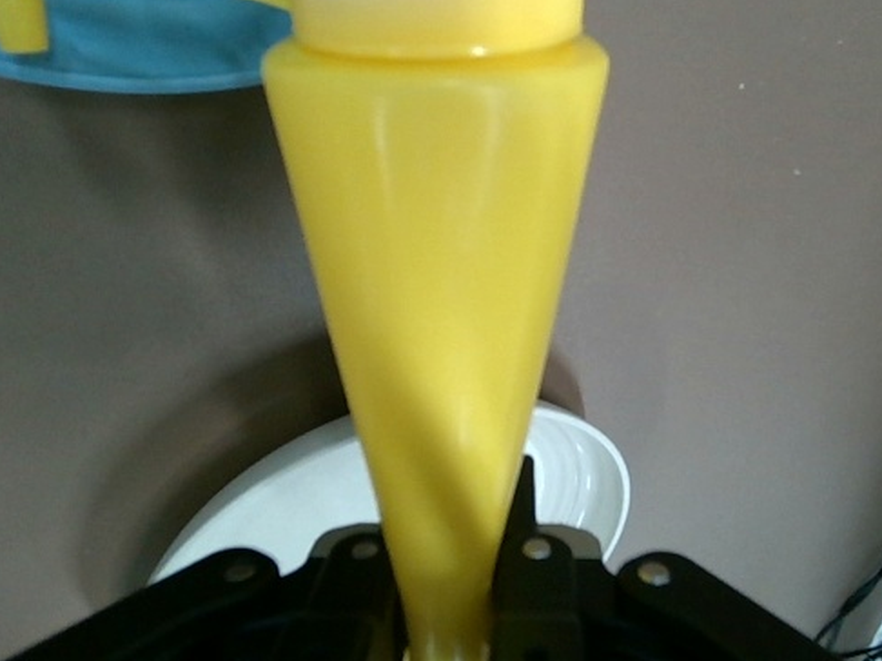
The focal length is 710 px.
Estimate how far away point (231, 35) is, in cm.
14.7
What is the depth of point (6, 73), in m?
0.13
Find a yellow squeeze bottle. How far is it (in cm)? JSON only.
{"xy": [438, 77], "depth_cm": 7.4}
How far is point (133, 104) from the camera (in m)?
0.17
